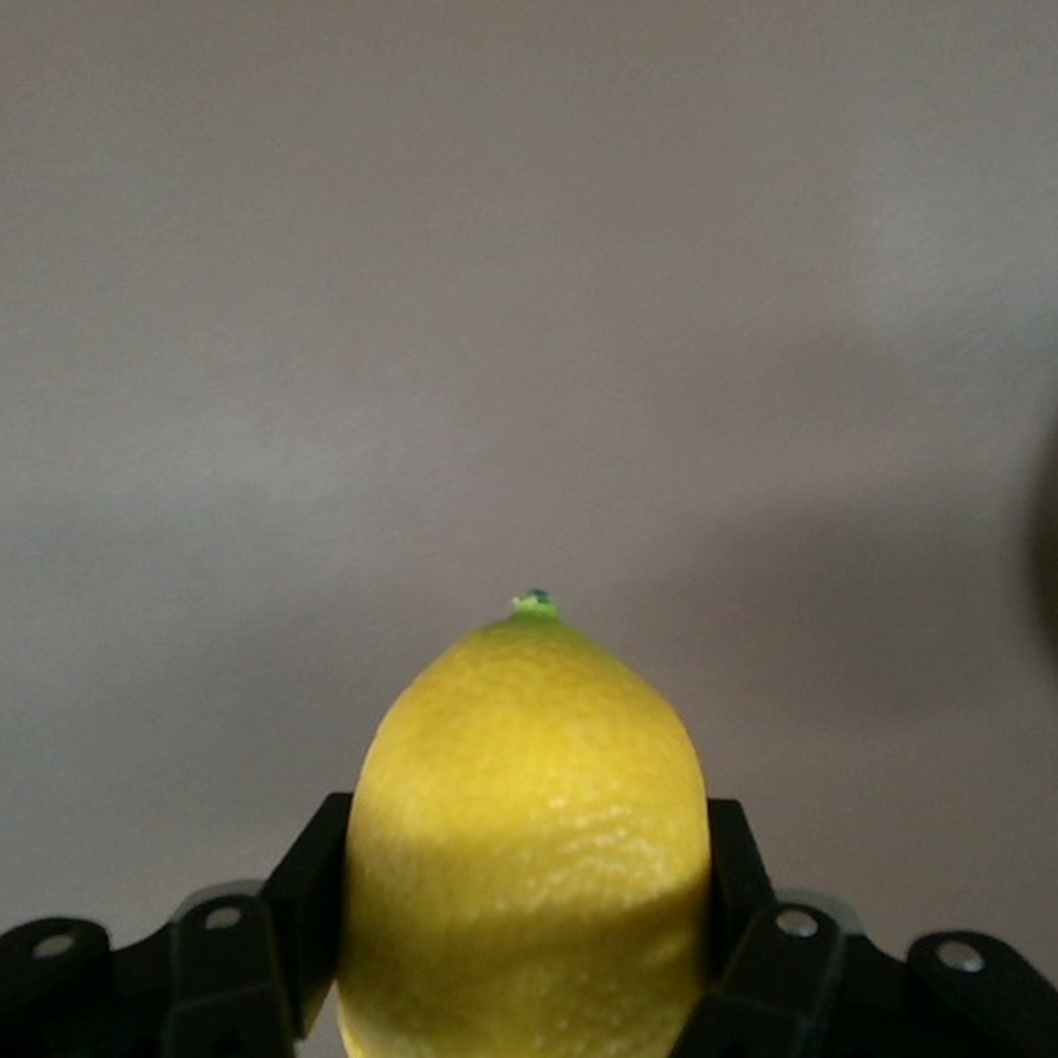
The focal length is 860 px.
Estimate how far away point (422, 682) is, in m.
0.142
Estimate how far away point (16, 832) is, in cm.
34.1
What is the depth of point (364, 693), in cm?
32.2
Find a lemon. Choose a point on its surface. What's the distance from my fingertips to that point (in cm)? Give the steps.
Where the fingertips would meet: at (533, 861), depth ≈ 16.4 cm
Lemon: at (527, 858), depth ≈ 11.6 cm
Forward = object depth - fingertip depth = 11.6 - 16.4 = -4.8 cm
Right of the fingertips ≈ 0.2 cm
Down from the fingertips ≈ -1.9 cm
Straight-line distance = √(forward² + right² + down²) = √((-4.8)² + 0.2² + (-1.9)²) = 5.2 cm
